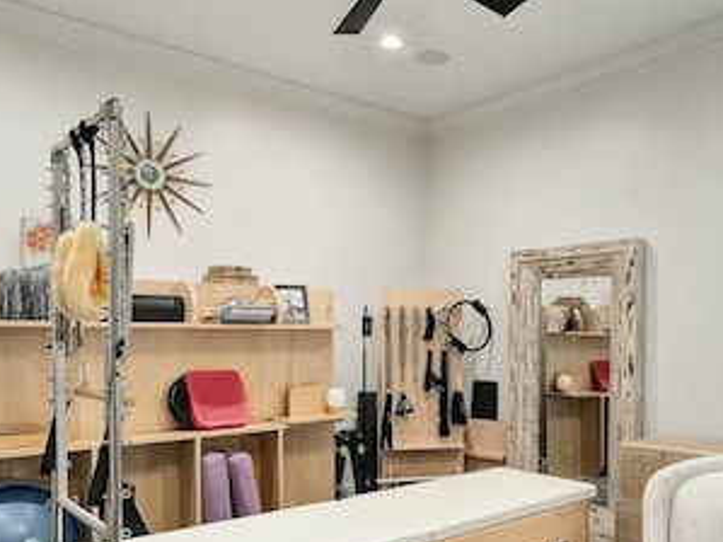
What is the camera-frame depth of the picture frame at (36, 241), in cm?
371.7
